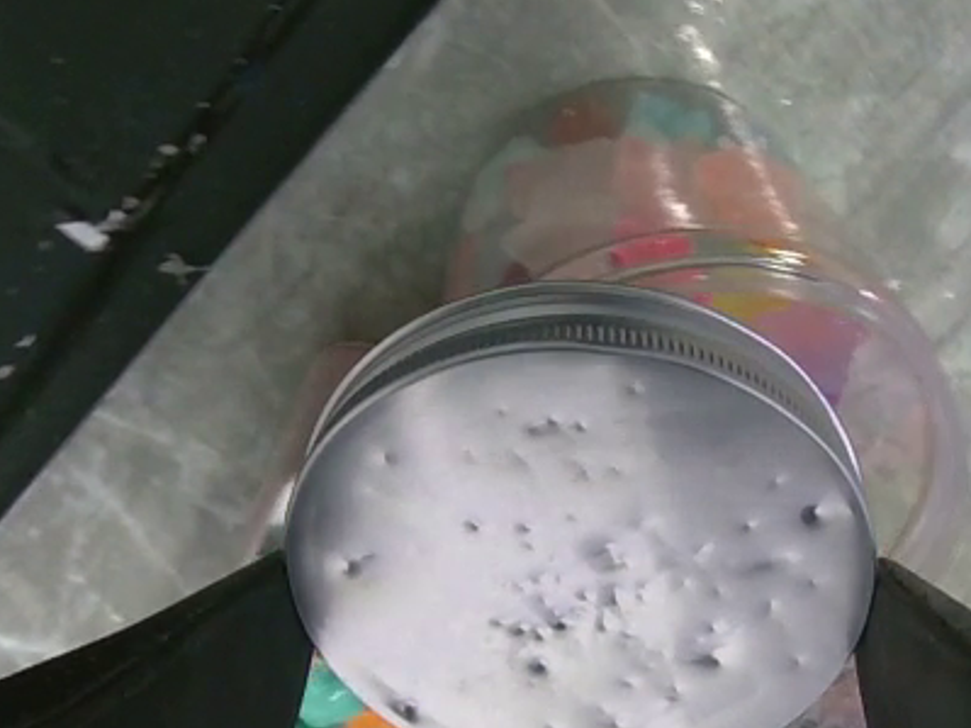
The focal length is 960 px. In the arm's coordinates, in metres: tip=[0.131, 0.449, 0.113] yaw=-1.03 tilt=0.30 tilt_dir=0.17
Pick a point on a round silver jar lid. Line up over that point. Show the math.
Round silver jar lid: pixel (585, 549)
Where the gripper would land: (581, 577)
Gap right in the picture ≈ 0.000 m
Gap up in the picture ≈ 0.013 m
Picture right, in the arm's axes = (cos(yaw), sin(yaw)) = (cos(-1.03), sin(-1.03)) = (0.515, -0.857)
Picture up, in the arm's axes = (-sin(yaw), cos(yaw)) = (0.857, 0.515)
Move = gap right · picture right + gap up · picture up = 0.000 · (0.515, -0.857) + 0.013 · (0.857, 0.515) = (0.011, 0.007) m
Goal = tip + move = (0.131, 0.449) + (0.011, 0.007) = (0.142, 0.456) m
Distance to move = √(0.011² + 0.007²) = 0.013 m
Lined up before moving (within 0.02 m)? 0.013 < 0.02, so yes
